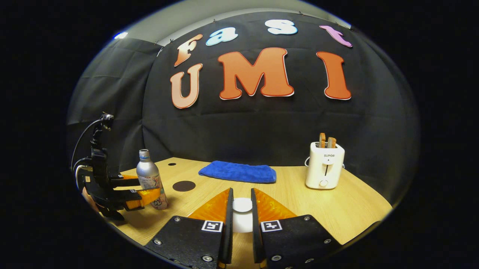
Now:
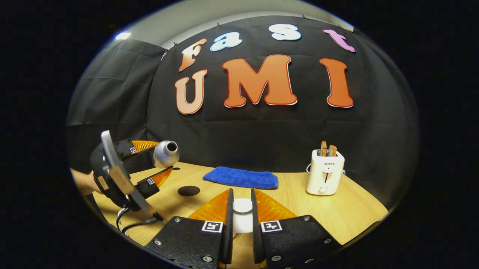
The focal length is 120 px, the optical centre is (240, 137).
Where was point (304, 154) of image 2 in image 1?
[302, 147]
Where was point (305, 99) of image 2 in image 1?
[302, 90]
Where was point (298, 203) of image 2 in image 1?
[297, 198]
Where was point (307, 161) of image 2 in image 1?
[306, 154]
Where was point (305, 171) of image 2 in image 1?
[304, 164]
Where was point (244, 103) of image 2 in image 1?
[240, 95]
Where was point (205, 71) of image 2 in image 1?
[200, 65]
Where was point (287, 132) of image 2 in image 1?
[284, 124]
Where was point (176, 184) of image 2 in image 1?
[171, 179]
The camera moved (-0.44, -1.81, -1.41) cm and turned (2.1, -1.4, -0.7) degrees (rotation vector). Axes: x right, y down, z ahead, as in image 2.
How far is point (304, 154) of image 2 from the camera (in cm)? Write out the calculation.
In image 1: (302, 147)
Lens distortion: too large to triangulate
Estimated depth ≈ 49.7 cm
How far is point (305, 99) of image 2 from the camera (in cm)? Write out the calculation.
In image 1: (302, 90)
Lens distortion: too large to triangulate
Estimated depth ≈ 44.0 cm
